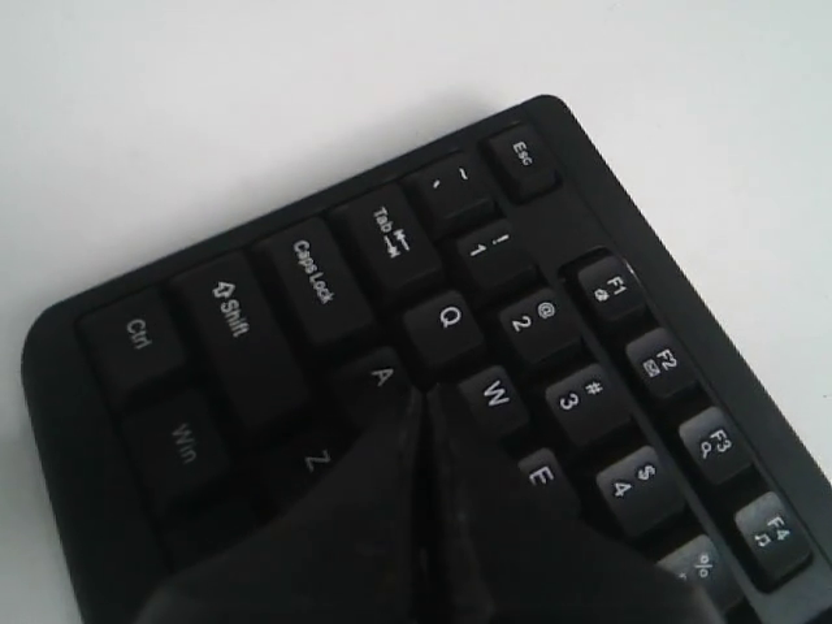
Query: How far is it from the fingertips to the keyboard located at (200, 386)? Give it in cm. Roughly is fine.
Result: 5
